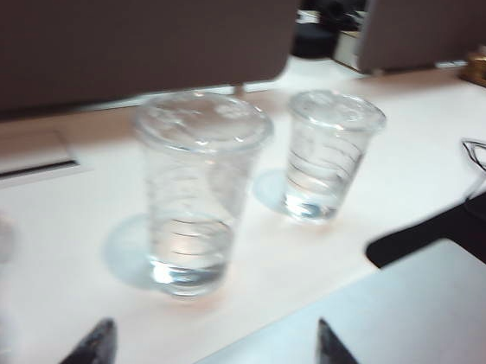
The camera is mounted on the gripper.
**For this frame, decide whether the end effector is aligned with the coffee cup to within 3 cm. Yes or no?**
no

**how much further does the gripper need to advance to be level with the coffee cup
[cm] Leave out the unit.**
15.7

